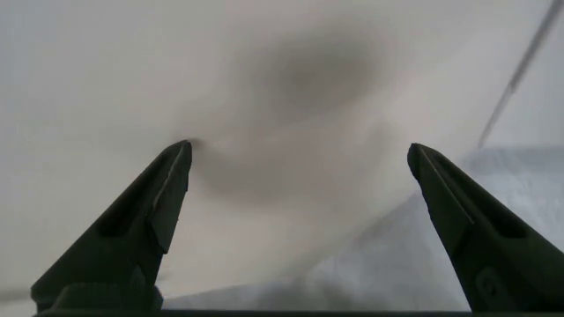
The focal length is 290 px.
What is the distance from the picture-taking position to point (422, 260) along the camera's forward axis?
599mm

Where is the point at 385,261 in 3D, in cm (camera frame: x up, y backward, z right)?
(-22.8, -63.0, 22.8)

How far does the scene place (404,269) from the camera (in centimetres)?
60.8

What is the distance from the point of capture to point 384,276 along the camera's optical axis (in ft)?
2.042

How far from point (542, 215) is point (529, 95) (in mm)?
325

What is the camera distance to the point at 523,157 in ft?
1.863

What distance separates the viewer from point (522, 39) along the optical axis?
0.848 ft

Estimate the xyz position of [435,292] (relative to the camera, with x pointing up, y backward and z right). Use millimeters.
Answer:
(-272, -574, 309)

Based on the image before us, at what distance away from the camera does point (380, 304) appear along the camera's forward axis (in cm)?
61.0

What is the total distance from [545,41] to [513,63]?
1.29 inches

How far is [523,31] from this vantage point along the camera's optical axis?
0.818ft

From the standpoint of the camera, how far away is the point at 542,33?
0.251 m

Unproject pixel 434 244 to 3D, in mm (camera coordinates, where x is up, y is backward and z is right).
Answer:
(-182, -597, 318)

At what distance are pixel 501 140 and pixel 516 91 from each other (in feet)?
0.578

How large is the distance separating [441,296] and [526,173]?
0.294m

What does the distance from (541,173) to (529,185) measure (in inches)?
1.23

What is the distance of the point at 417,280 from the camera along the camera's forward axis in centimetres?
59.3
